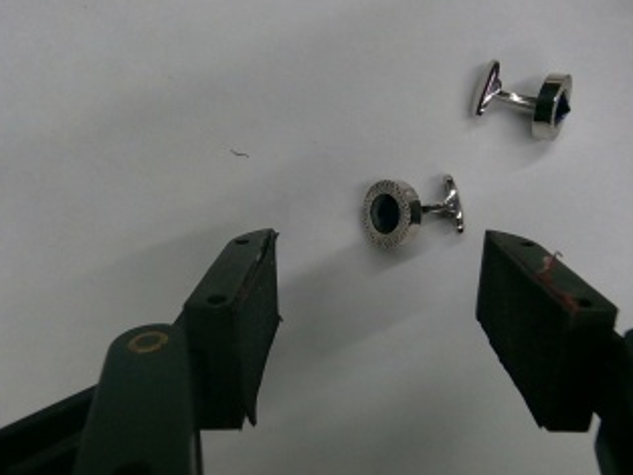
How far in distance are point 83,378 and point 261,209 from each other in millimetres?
69

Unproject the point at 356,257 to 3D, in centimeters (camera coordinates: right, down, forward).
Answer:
(1.2, 0.6, 12.8)

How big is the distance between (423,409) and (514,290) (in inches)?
2.33

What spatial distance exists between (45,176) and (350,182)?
0.09m

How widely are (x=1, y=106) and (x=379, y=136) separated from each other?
110 mm

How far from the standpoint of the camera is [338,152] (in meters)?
0.13

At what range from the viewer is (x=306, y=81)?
13.1cm

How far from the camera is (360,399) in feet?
0.41

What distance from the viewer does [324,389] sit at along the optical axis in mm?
126

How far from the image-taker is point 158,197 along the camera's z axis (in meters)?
0.13

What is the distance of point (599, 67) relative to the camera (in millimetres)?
131

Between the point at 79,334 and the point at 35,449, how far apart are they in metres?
0.07

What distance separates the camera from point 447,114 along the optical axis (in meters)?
0.13

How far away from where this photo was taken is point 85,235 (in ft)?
0.42

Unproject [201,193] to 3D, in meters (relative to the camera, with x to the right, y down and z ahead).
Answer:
(-0.033, -0.013, 0.129)

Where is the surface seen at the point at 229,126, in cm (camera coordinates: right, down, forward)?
(-2.5, -3.3, 13.0)

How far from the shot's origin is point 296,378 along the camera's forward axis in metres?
0.13

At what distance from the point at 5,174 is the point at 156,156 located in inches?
1.70
